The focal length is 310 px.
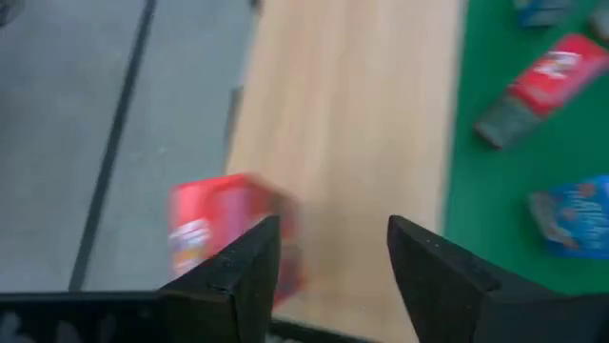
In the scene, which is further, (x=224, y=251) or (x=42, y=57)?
(x=42, y=57)

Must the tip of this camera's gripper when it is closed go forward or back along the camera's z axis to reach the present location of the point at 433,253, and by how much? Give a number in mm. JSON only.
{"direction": "back", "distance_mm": 35}

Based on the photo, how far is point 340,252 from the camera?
0.839 feet

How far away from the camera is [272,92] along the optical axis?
294 mm

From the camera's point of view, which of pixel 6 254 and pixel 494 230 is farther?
pixel 6 254

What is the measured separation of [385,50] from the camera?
281mm

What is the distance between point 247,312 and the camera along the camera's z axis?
6.8 cm

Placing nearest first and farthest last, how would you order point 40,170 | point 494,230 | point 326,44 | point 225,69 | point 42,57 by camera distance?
point 326,44 < point 494,230 < point 225,69 < point 40,170 < point 42,57

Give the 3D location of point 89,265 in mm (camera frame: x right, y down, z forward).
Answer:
(-998, 417, 1400)

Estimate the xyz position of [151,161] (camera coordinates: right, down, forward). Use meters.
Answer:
(-0.727, -0.061, 1.434)

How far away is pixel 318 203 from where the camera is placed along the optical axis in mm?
267

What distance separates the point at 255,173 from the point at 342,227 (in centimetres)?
9.2

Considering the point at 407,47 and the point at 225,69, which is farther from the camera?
the point at 225,69

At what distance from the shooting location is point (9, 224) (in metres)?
1.54

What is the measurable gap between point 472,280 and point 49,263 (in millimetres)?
1911

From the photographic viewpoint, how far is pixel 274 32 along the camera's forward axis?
306 mm

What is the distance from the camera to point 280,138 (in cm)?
28.5

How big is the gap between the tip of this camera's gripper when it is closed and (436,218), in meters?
0.17

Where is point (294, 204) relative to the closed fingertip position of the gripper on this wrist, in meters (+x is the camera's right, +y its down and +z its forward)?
(-0.021, 0.007, 0.161)

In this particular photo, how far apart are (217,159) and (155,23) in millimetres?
849

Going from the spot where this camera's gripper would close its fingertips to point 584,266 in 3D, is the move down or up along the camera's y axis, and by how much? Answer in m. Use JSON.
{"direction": "down", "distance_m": 0.084}

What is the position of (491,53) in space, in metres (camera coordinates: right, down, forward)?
(0.246, -0.161, 0.407)

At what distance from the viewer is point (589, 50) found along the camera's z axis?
0.875 ft

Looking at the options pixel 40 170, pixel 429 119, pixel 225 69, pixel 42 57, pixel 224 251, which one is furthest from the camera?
pixel 42 57

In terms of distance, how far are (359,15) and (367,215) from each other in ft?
0.62

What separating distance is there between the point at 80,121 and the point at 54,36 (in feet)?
1.91

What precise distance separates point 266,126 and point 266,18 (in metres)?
0.12
